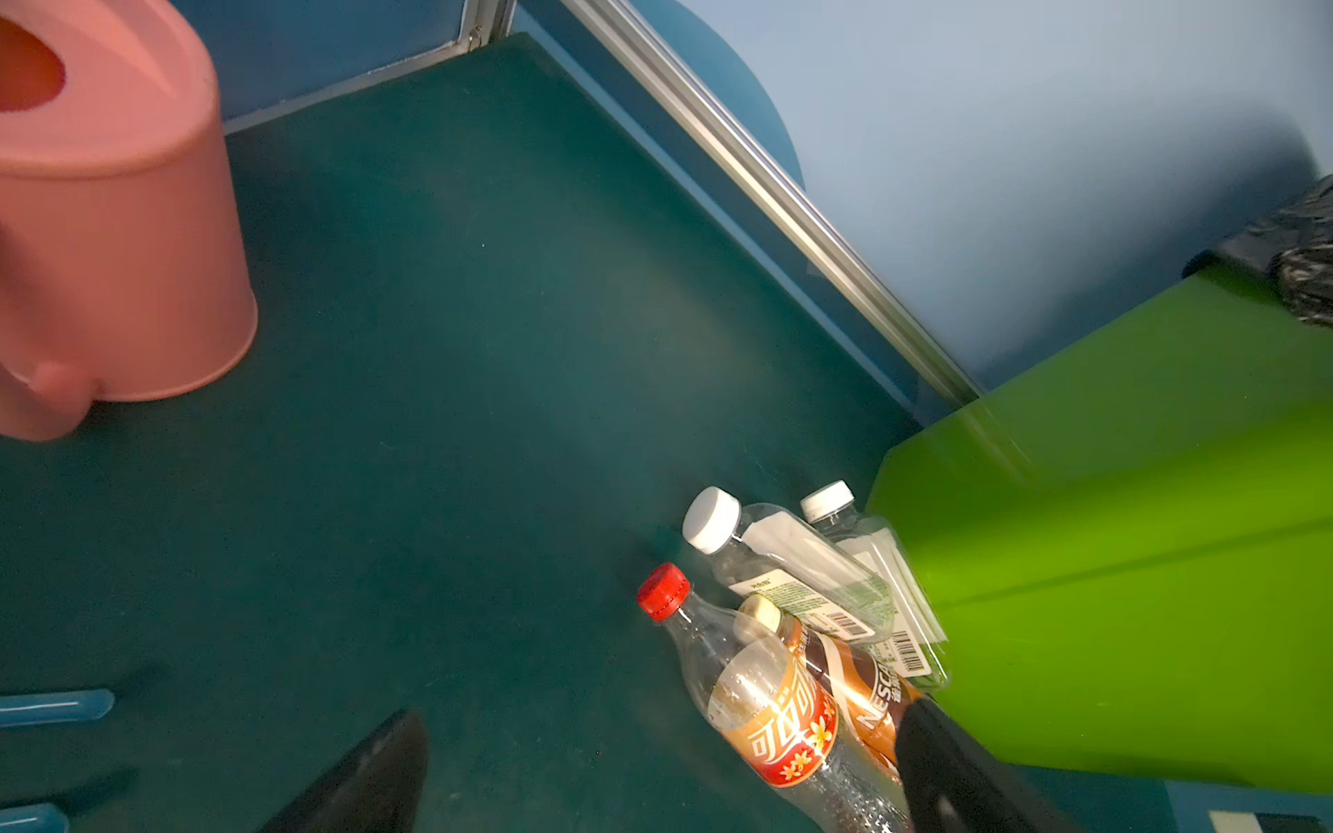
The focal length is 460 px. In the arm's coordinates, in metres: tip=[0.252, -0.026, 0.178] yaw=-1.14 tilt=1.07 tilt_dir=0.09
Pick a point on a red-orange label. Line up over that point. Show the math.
Red-orange label: at (784, 741)
Where the gripper would land: (460, 727)
Gap right in the image ~ 0.151 m
Gap up in the image ~ -0.007 m
Image right, in the arm's axes = (cos(yaw), sin(yaw)) = (cos(-1.14), sin(-1.14)) = (0.418, -0.909)
Image up, in the arm's axes = (-sin(yaw), cos(yaw)) = (0.909, 0.418)
Move = gap right * image right + gap up * image up = 0.151 * (0.418, -0.909) + (-0.007) * (0.909, 0.418) = (0.057, -0.140) m
New position = tip + move = (0.252, -0.026) + (0.057, -0.140) = (0.309, -0.166) m
Length of the move = sqrt(0.057**2 + (-0.140)**2) = 0.151 m
Lined up before the move (within 0.02 m)? 0.151 >= 0.02, so no
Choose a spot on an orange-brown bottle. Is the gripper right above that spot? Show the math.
Orange-brown bottle: at (872, 695)
Where the gripper would land: (460, 727)
Gap right in the image ~ 0.232 m
Gap up in the image ~ 0.016 m
Image right, in the arm's axes = (cos(yaw), sin(yaw)) = (cos(-1.14), sin(-1.14)) = (0.418, -0.909)
Image up, in the arm's axes = (-sin(yaw), cos(yaw)) = (0.909, 0.418)
Move = gap right * image right + gap up * image up = 0.232 * (0.418, -0.909) + 0.016 * (0.909, 0.418) = (0.112, -0.204) m
New position = tip + move = (0.252, -0.026) + (0.112, -0.204) = (0.364, -0.230) m
Length of the move = sqrt(0.112**2 + (-0.204)**2) = 0.233 m
Lined up (within 0.02 m)? 0.233 >= 0.02, so no
